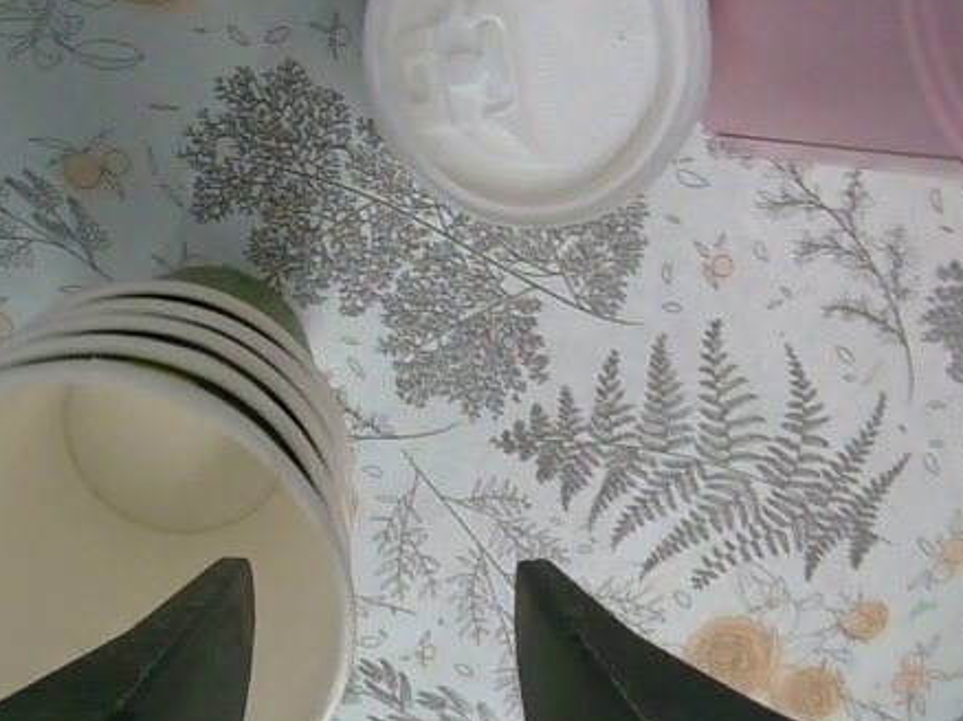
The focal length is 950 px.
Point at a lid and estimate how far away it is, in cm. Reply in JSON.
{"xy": [537, 16], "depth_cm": 25.1}
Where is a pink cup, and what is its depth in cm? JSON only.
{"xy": [860, 82], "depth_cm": 20.3}
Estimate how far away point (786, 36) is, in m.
0.225
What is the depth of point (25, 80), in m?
0.291
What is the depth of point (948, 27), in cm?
16.6
